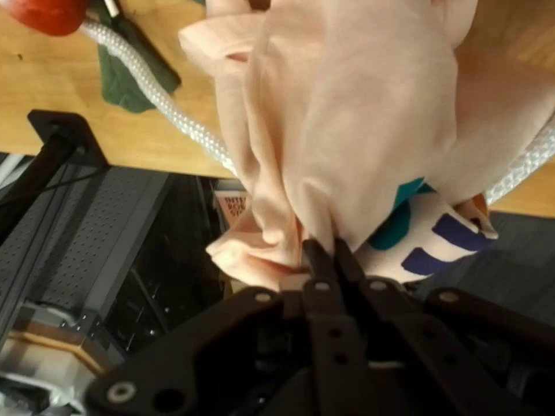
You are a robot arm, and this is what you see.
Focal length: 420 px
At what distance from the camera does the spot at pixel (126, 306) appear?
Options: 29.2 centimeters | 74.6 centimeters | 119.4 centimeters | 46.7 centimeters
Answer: 119.4 centimeters
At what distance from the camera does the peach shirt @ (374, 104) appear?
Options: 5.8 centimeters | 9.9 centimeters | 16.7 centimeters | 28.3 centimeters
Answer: 16.7 centimeters
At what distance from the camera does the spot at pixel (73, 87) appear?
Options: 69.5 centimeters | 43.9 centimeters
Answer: 43.9 centimeters
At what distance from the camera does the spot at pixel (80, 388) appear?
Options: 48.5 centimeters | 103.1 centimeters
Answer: 103.1 centimeters
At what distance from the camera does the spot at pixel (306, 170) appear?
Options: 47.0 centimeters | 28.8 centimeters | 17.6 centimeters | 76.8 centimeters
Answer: 17.6 centimeters
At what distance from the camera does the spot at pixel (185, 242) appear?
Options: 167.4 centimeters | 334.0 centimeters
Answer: 167.4 centimeters
